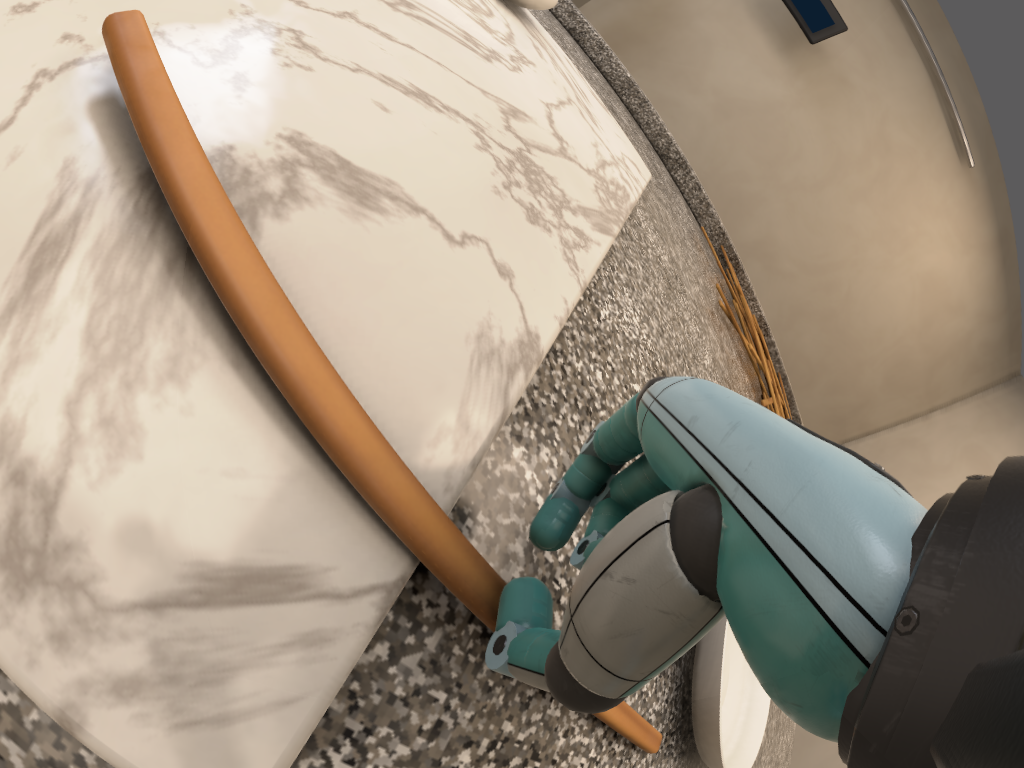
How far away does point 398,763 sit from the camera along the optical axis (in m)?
0.124

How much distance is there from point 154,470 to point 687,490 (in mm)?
147

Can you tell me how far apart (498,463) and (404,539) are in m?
0.093

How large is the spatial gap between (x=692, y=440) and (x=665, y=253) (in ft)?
2.298

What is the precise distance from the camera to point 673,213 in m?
0.963

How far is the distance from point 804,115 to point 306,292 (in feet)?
7.438

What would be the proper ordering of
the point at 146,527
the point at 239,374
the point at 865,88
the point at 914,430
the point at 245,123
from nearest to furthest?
the point at 146,527
the point at 239,374
the point at 245,123
the point at 865,88
the point at 914,430

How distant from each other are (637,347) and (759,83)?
1946 mm

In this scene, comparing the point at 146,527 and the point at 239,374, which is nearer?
the point at 146,527

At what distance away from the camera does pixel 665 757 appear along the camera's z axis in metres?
0.256

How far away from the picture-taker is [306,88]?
0.177 meters

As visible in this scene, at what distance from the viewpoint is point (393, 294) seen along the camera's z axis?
0.186 meters

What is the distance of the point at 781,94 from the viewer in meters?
1.380

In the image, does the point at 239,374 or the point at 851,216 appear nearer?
the point at 239,374

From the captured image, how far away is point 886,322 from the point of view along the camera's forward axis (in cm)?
172.6

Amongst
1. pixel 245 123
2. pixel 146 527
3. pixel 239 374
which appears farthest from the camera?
pixel 245 123

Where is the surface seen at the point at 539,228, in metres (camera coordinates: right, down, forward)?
(0.021, -0.121, 0.317)

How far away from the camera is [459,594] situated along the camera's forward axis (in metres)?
0.153

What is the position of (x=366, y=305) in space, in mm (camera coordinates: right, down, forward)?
(-62, -34, 173)

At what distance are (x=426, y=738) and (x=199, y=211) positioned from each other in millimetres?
221

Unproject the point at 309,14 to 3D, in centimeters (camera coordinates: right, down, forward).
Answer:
(-14.0, -25.5, 19.2)

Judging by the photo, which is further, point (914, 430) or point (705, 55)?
point (914, 430)

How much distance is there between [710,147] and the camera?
5.538 feet
